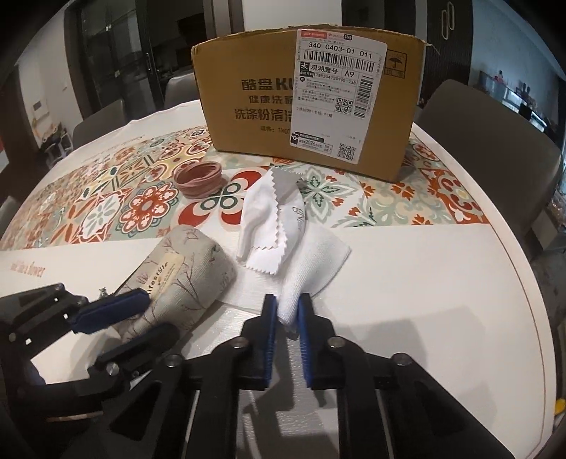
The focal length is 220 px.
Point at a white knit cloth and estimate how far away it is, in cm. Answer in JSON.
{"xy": [311, 261], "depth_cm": 13.5}
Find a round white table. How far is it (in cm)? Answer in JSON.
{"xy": [425, 282], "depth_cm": 12.9}
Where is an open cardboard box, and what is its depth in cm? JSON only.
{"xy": [248, 106], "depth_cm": 19.0}
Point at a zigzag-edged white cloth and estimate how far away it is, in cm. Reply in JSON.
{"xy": [262, 226], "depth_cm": 14.5}
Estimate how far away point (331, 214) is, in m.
0.175
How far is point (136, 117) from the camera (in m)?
1.268
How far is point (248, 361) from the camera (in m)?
0.071
